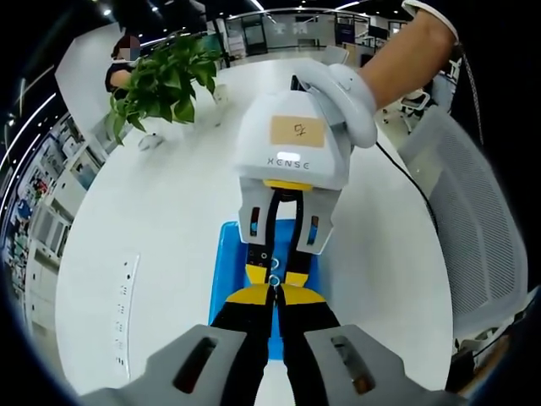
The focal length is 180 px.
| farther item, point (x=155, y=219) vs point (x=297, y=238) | point (x=155, y=219) |
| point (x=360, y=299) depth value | 19.5 centimeters |
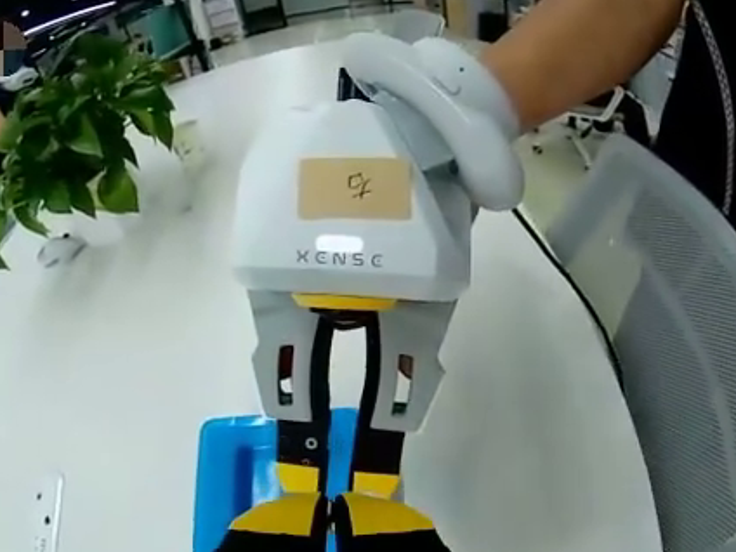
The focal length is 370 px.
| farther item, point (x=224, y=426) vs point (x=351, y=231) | point (x=224, y=426) |
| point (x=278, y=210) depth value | 8.2 centimeters |
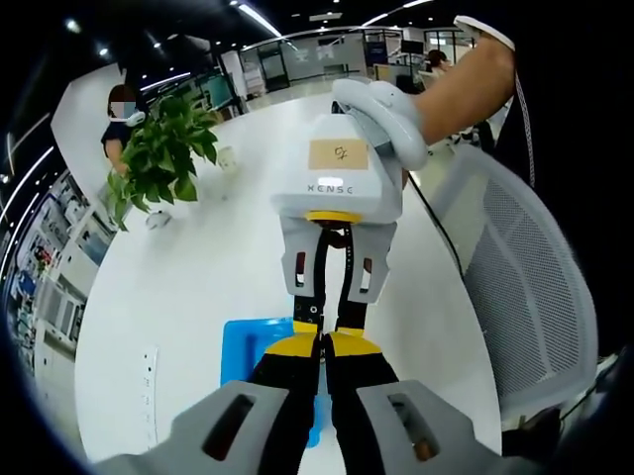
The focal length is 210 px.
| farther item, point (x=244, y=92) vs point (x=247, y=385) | point (x=244, y=92) |
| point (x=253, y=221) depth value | 45.8 centimeters |
